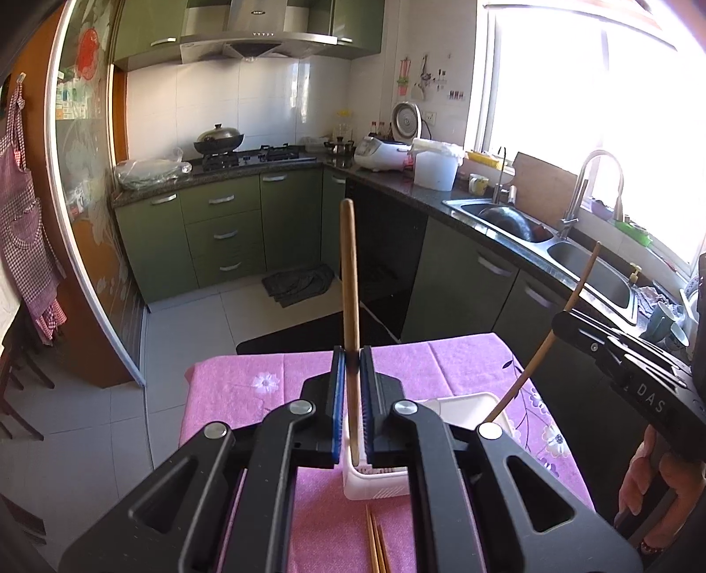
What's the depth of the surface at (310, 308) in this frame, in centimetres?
164.6
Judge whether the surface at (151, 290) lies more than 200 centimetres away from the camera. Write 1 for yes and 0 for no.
0
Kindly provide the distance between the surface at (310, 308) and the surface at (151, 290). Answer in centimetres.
104.8
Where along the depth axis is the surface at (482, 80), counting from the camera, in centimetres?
104.7
